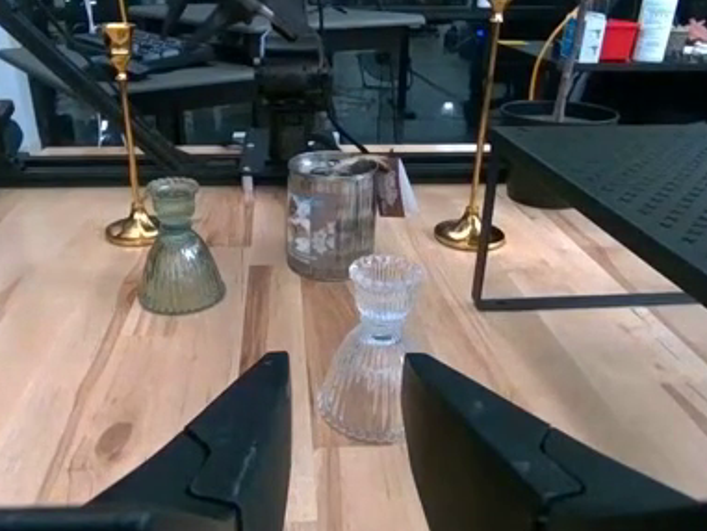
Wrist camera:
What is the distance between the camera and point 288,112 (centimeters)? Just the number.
70.7
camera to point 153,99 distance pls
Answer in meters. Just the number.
0.991
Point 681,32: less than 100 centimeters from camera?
no
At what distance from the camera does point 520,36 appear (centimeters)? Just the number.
264.4
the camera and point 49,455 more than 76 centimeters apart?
no
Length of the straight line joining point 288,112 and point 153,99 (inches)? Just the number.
15.7
